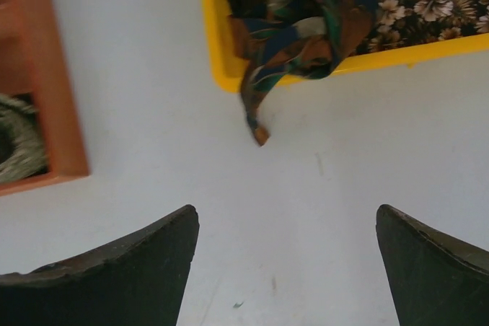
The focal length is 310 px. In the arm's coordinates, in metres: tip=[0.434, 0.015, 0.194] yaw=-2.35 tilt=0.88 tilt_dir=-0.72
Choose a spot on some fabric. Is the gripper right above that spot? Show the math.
Fabric: pixel (296, 35)
Going straight down, the gripper lands at: (300, 189)
Error right in the picture: about 0.002 m
Error up in the picture: about 0.117 m
Picture right, in the arm's axes = (cos(yaw), sin(yaw)) = (cos(-2.35), sin(-2.35)) = (-0.703, -0.711)
Picture up, in the arm's axes = (-sin(yaw), cos(yaw)) = (0.711, -0.703)
Move = error right * picture right + error up * picture up = 0.002 * (-0.703, -0.711) + 0.117 * (0.711, -0.703) = (0.082, -0.084) m
New position = tip + move = (0.434, 0.015) + (0.082, -0.084) = (0.516, -0.069) m
Distance to move = sqrt(0.082^2 + (-0.084)^2) = 0.117 m
Lined up (within 0.02 m)? 0.117 >= 0.02, so no
